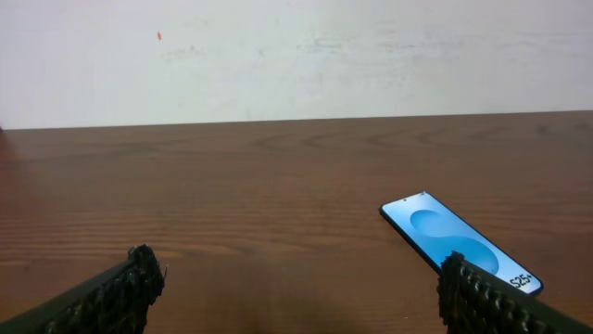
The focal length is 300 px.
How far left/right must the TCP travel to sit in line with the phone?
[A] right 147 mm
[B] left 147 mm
A
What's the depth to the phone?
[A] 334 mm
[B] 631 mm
A
